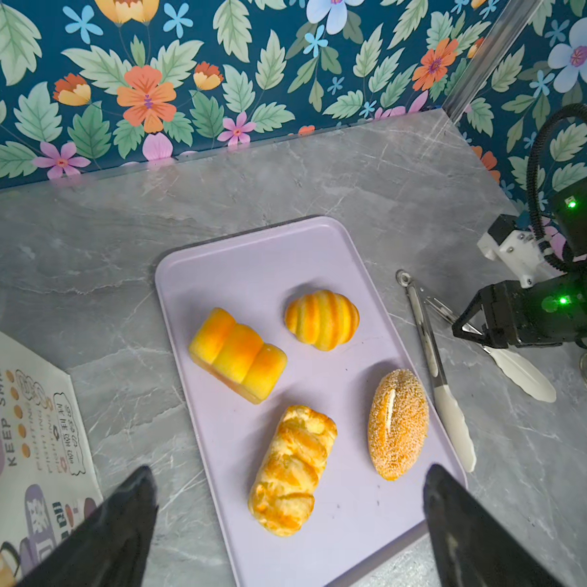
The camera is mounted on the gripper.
fingertips—the braided roll distance? Report lengths in inches. 9.4 inches.
Where in the image can you see a seeded roll? (398, 424)
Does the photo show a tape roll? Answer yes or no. No.
Relative to my fingertips, how far to the side is the blocky loaf near (237, 356)? Report lengths in inches. 2.2 inches to the left.
Distance of the ridged bun near (322, 319) from the gripper fingertips? Report lengths in inches. 11.5 inches.
